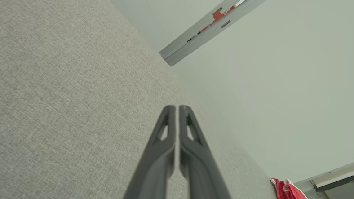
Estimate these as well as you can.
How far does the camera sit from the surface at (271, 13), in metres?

about 0.698m

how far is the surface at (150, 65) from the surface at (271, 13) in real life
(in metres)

about 0.511m

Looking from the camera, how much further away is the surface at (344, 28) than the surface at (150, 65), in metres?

about 0.323m

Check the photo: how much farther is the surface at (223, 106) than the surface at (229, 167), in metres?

about 0.495m

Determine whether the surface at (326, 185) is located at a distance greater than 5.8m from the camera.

no

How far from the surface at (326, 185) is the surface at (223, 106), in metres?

about 4.052m

